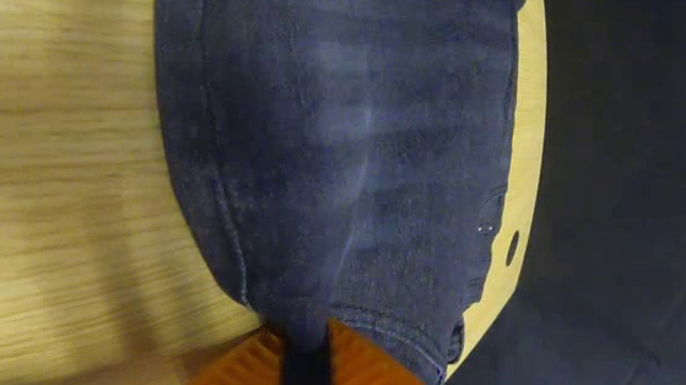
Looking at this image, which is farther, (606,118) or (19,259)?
(606,118)

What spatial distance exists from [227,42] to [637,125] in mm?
539

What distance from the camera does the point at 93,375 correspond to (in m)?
0.086

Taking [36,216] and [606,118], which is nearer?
[36,216]

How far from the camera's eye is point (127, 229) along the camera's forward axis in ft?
0.298

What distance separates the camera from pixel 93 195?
82mm

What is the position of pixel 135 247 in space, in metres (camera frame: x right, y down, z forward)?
(-0.054, 0.018, 0.093)

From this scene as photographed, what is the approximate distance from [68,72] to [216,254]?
7.2cm

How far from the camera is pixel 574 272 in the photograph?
0.519 metres

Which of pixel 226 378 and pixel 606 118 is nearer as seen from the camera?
pixel 226 378

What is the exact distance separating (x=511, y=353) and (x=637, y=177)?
0.370 metres

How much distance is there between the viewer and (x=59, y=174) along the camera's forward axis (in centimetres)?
7.4

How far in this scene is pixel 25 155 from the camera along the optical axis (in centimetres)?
6.6

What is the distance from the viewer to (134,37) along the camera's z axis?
0.262 feet

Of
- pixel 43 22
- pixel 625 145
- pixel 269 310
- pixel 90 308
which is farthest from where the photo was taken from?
pixel 625 145

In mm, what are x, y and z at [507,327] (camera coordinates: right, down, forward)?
(280, 262, 590)

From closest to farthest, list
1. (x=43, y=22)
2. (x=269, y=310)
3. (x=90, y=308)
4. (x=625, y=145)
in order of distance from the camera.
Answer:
(x=43, y=22) < (x=90, y=308) < (x=269, y=310) < (x=625, y=145)

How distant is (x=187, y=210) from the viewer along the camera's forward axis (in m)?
0.105

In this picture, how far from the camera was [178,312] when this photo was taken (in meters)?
0.108

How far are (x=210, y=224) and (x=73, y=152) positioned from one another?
4.6 centimetres

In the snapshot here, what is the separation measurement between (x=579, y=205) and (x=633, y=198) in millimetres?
86

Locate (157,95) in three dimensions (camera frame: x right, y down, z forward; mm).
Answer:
(-47, -28, 89)

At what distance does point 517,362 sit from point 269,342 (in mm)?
605
